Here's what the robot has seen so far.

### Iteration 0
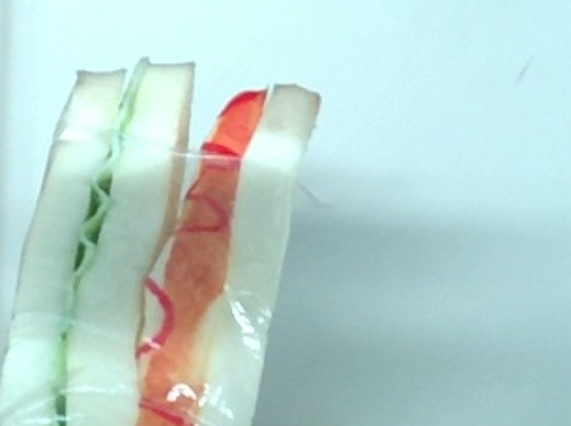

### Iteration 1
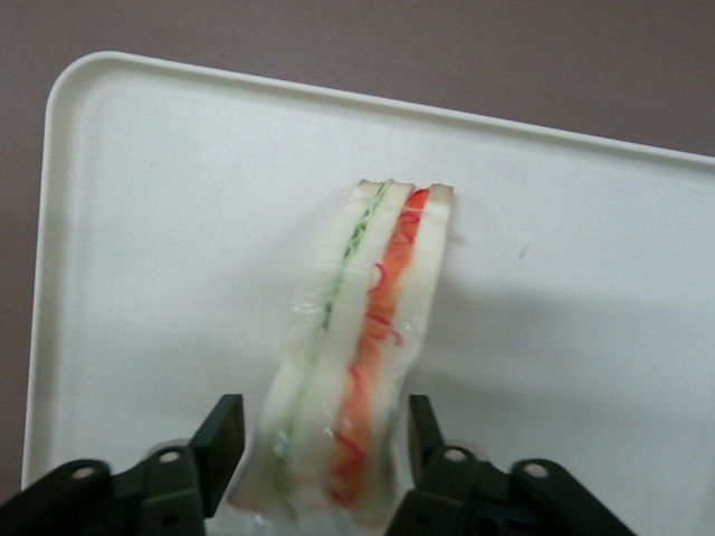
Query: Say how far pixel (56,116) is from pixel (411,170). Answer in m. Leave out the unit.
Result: 0.179
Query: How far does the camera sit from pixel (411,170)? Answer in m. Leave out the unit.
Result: 0.213
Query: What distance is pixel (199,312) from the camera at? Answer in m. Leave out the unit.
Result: 0.230
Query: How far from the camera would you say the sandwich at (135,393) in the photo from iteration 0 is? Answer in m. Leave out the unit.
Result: 0.110
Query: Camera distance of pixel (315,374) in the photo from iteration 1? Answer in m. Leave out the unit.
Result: 0.155
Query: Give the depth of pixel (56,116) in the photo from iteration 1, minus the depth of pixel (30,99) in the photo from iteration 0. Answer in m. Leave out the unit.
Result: -0.104
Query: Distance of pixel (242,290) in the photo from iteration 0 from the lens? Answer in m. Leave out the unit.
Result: 0.117
